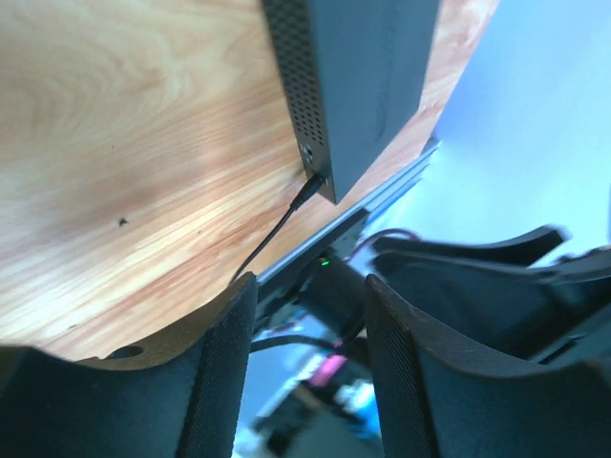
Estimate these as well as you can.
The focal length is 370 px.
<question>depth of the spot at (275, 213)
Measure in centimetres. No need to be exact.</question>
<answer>Roughly 25 centimetres.</answer>
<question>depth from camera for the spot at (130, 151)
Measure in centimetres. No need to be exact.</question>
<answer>The camera is 13 centimetres from the spot at (130, 151).</answer>
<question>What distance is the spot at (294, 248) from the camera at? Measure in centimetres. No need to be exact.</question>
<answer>Somewhere near 32 centimetres.</answer>
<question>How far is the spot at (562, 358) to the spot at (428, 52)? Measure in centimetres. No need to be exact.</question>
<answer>Just about 18 centimetres.</answer>
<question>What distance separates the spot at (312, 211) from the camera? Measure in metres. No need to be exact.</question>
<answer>Somewhere near 0.30 metres.</answer>
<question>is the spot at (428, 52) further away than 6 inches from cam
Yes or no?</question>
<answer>yes</answer>
